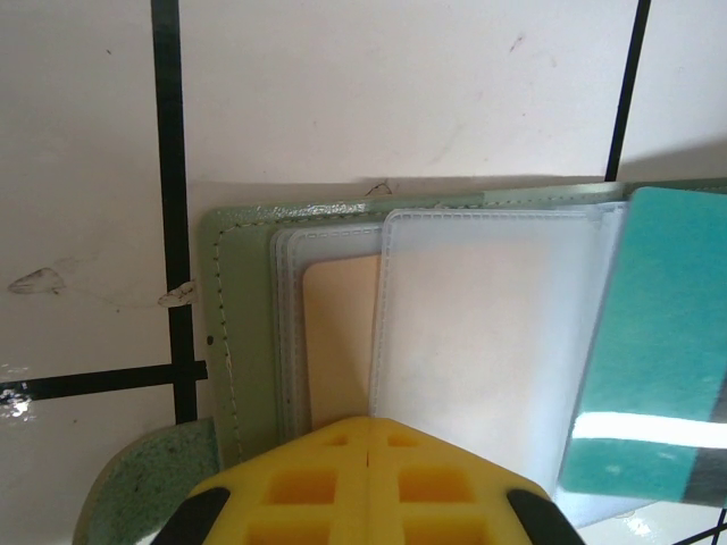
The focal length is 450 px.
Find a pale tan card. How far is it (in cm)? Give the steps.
Location: (339, 288)
Opposite edges: (307, 342), (372, 342)
Size in pixels = 372 - 307 = 65 px
True size ≈ 1.3 cm
Distance = focal length × true size / size in pixels = 450 × 1.3 / 65 = 9.0 cm
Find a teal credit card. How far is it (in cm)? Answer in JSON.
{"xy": [650, 425], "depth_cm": 11.7}
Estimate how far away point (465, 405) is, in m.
0.105
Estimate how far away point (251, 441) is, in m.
0.088
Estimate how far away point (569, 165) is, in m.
0.104
